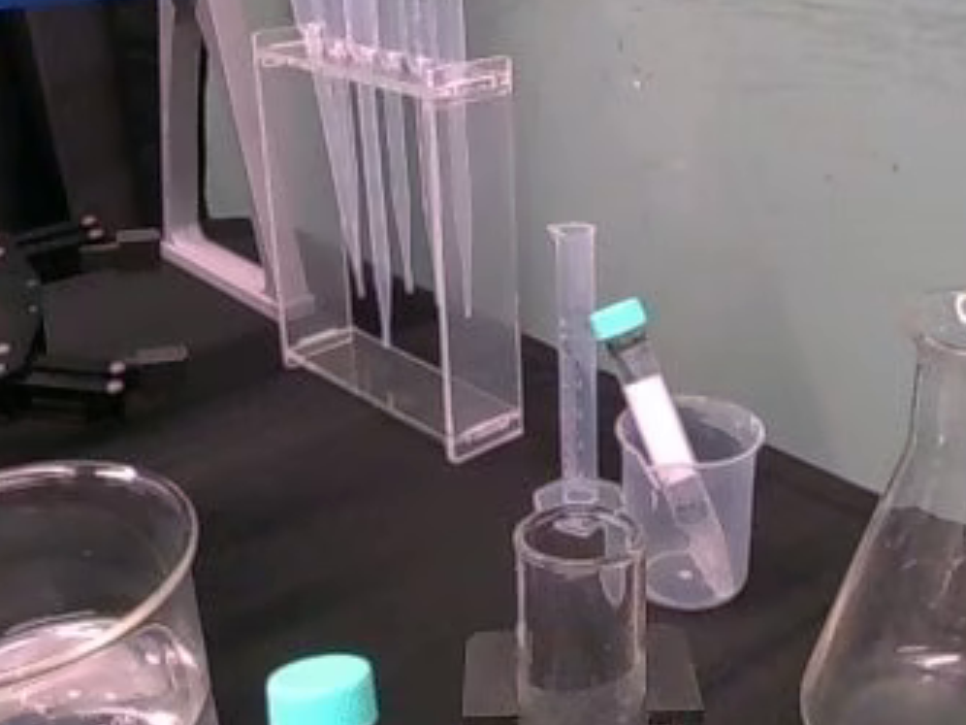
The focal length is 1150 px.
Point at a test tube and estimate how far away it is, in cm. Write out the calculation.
Location: (586, 580)
Edge pixels: (517, 703), (645, 700)
Size in pixels = √((645 − 517)² + (703 − 700)²) = 128 px
Real size ≈ 1.7 cm
Depth = focal length × real size ÷ size in pixels = 1150 × 1.7 ÷ 128 = 15.3 cm
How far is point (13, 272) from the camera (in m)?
0.46
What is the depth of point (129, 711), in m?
0.28
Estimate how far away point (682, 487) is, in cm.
43.0
